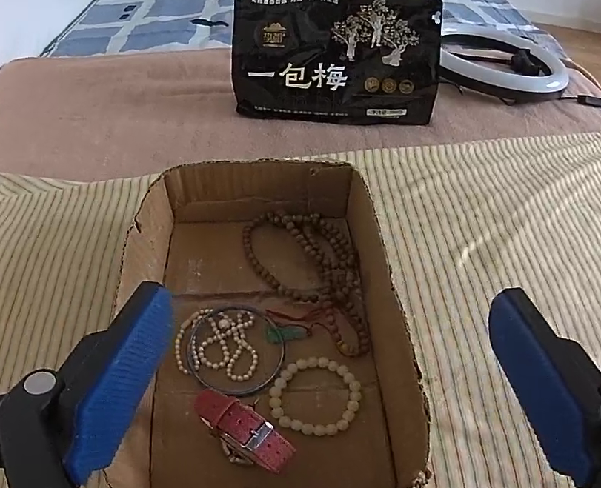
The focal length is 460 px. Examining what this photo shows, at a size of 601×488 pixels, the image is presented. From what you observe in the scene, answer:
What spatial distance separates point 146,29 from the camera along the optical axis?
0.72m

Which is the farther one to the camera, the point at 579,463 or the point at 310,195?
the point at 310,195

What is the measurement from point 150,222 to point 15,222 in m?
0.17

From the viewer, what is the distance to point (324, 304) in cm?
34.8

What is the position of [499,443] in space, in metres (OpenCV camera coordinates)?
(0.135, 0.145, 0.278)

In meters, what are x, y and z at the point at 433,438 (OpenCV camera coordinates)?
(0.088, 0.137, 0.284)

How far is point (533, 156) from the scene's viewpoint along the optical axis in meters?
0.48

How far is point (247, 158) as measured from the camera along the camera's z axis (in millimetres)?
473

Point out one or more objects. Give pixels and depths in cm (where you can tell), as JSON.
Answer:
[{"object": "overlapping wooden bead necklace", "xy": [318, 264]}, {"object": "cardboard box", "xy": [395, 318], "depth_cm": 28.4}]

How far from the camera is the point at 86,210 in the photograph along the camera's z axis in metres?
0.41

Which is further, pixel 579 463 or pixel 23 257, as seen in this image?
pixel 23 257

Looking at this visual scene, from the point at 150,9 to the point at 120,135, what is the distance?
478 millimetres

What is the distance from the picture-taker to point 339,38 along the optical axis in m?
0.47

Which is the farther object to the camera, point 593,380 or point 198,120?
point 198,120

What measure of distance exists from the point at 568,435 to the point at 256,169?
32.6 cm

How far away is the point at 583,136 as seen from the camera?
0.51 meters

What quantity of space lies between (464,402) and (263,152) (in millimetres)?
319

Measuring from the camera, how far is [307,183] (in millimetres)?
379
